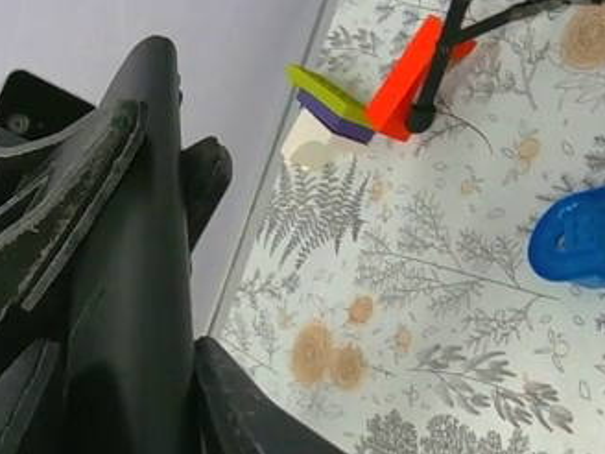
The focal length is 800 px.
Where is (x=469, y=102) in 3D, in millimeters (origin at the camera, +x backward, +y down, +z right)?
(-517, -75, 97)

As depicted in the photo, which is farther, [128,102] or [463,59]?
[463,59]

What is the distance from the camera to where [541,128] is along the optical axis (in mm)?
470

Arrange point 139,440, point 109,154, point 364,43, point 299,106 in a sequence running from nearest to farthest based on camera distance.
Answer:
point 139,440 < point 109,154 < point 364,43 < point 299,106

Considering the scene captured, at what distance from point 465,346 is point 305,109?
219mm

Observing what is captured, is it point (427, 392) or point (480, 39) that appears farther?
point (480, 39)

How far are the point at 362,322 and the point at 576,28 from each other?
0.211 meters

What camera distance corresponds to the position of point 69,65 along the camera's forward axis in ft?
2.112

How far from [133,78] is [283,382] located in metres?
0.427

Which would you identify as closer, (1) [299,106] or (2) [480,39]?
(2) [480,39]

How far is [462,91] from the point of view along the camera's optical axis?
524mm

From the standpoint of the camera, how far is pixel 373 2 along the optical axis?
2.026 feet

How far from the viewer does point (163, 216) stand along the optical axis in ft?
0.509

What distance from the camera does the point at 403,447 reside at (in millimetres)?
487

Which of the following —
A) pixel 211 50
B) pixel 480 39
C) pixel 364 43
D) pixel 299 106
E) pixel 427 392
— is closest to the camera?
pixel 427 392

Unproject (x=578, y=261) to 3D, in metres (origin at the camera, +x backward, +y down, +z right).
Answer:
(-0.412, 0.017, 0.126)

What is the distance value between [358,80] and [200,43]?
167mm

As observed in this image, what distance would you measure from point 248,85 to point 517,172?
1.066 ft

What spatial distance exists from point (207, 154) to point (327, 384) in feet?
1.314

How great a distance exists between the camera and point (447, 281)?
494 mm

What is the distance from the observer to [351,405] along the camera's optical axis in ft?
1.735

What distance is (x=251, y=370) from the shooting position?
0.628 meters

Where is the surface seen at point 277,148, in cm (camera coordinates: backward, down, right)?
(-66.7, -6.4, -2.3)
